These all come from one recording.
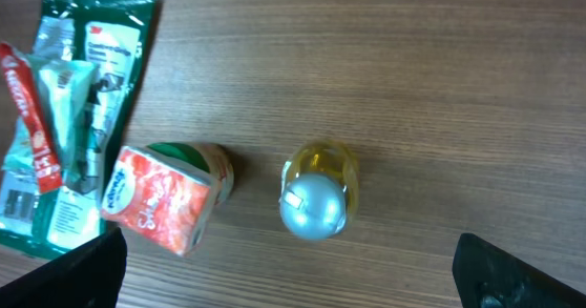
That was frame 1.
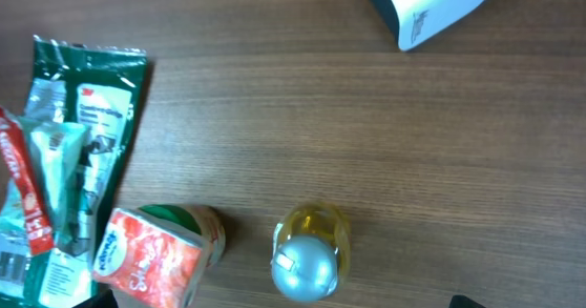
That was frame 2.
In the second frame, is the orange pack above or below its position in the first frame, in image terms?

below

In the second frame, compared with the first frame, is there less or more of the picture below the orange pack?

less

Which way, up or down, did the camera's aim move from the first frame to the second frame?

up

